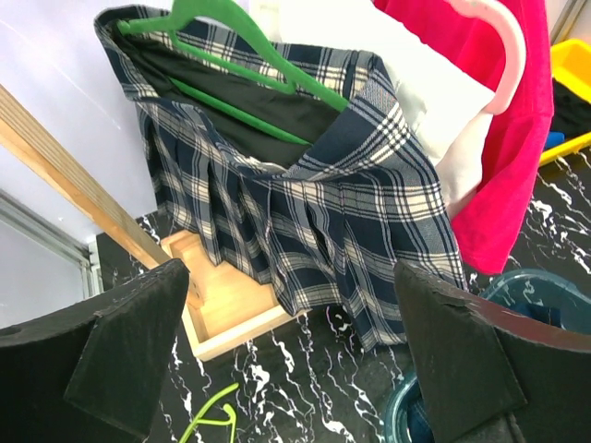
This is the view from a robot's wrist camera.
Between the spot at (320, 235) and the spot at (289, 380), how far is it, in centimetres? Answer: 28.2 centimetres
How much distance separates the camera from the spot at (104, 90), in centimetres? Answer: 52.9 centimetres
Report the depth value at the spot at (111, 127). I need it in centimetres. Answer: 58.2 centimetres
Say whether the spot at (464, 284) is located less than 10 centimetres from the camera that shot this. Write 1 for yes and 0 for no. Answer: 0
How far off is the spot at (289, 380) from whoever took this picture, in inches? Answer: 23.0 inches
